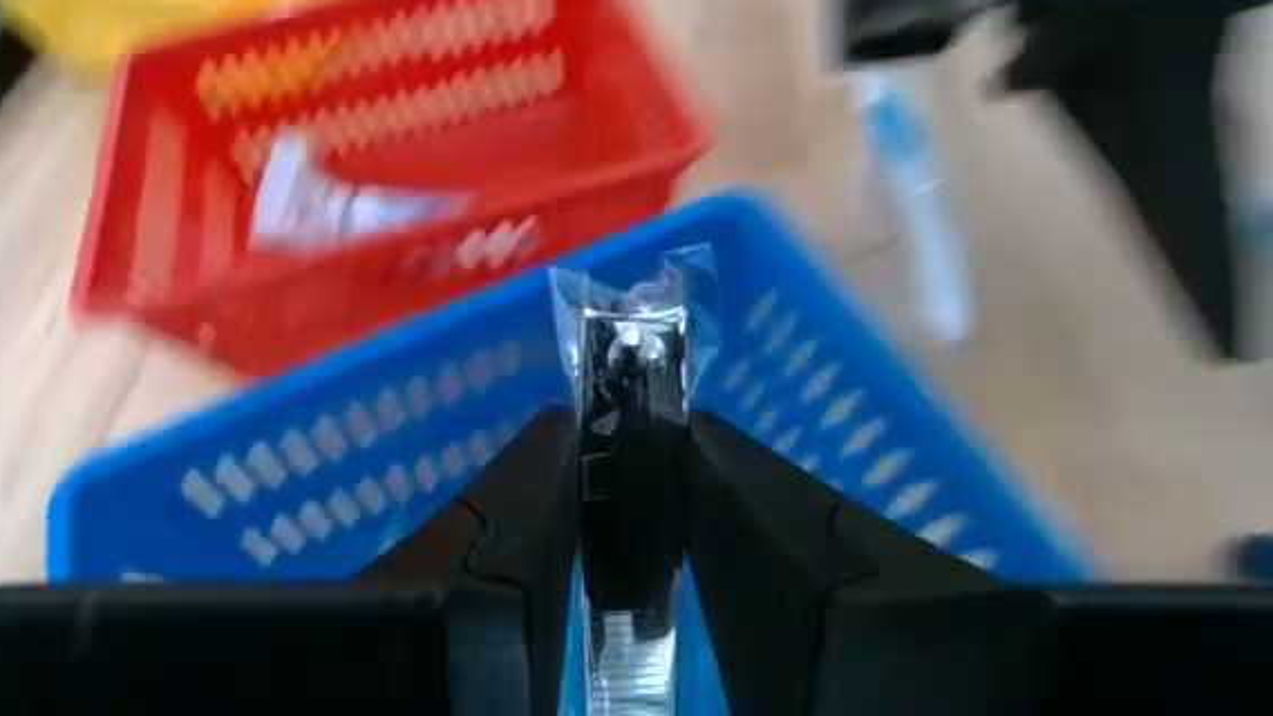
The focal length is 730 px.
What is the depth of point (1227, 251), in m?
0.140
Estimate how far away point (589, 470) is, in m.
0.095
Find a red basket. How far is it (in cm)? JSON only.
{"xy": [470, 81], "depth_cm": 25.3}
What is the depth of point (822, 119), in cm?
25.2
